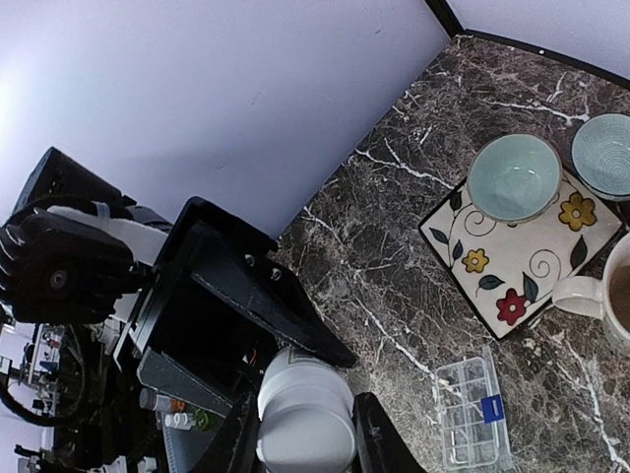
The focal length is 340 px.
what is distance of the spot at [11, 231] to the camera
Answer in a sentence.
The spot at [11, 231] is at a depth of 75 mm.
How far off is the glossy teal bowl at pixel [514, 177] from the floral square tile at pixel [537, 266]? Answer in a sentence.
Going straight from the floral square tile at pixel [537, 266] to the glossy teal bowl at pixel [514, 177] covers 113 mm.
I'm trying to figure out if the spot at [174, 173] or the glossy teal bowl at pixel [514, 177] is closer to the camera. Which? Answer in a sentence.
The spot at [174, 173] and the glossy teal bowl at pixel [514, 177] differ in depth, and the closer of them is the glossy teal bowl at pixel [514, 177].
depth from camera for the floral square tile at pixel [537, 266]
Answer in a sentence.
Measured from the camera, the floral square tile at pixel [537, 266] is 330 mm away.
